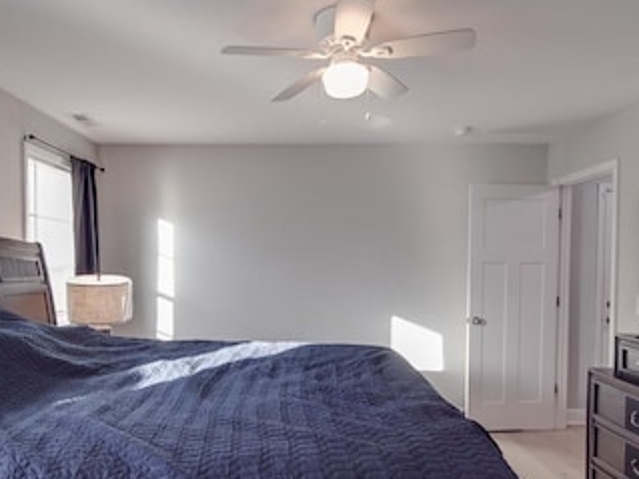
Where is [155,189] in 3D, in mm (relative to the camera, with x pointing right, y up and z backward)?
(-1483, 422, -4358)

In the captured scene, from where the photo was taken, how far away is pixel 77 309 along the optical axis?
3.31 metres

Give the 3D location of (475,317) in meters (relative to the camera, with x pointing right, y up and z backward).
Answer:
(1.30, -0.68, -4.17)

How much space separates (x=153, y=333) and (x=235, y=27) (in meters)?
2.97

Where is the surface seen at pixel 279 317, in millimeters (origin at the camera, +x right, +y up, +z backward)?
(-378, -723, -4345)

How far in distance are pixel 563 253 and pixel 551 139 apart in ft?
3.17

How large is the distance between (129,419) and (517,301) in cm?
357

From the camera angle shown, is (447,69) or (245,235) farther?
(245,235)

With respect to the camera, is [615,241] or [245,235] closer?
[615,241]

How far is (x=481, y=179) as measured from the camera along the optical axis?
447cm

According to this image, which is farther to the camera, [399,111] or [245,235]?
[245,235]

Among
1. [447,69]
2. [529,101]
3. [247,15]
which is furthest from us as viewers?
[529,101]

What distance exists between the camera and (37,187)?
137 inches

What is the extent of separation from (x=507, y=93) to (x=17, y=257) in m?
3.14

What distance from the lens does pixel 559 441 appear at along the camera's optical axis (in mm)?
3893

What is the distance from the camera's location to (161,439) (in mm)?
1275

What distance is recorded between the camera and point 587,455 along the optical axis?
266 cm

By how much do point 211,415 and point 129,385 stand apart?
0.55 m

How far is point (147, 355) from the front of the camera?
92.1 inches

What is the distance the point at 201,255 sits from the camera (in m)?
4.35

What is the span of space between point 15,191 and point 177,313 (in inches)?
67.7

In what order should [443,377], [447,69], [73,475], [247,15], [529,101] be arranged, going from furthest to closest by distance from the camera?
[443,377], [529,101], [447,69], [247,15], [73,475]

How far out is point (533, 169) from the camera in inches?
177
